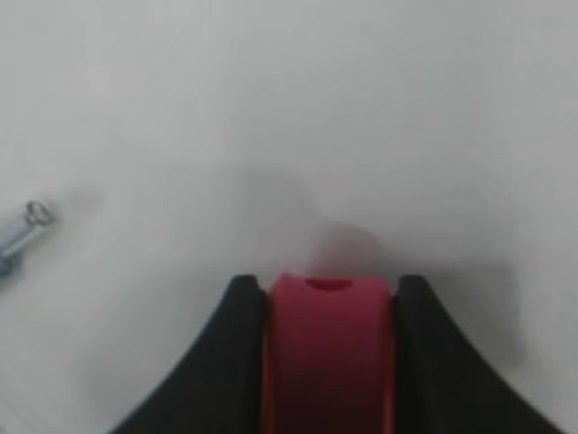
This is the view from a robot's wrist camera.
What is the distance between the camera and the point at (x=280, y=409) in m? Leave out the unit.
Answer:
0.101
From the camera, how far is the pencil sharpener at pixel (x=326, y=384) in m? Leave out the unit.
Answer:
0.100
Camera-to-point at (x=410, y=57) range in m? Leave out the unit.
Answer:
0.128
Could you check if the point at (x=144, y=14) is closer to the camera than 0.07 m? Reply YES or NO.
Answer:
NO.
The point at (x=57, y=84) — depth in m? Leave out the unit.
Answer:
0.130
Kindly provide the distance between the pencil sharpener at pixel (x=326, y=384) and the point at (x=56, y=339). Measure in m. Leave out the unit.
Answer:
0.061
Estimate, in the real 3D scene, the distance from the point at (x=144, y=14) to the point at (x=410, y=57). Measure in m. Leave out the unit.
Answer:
0.050
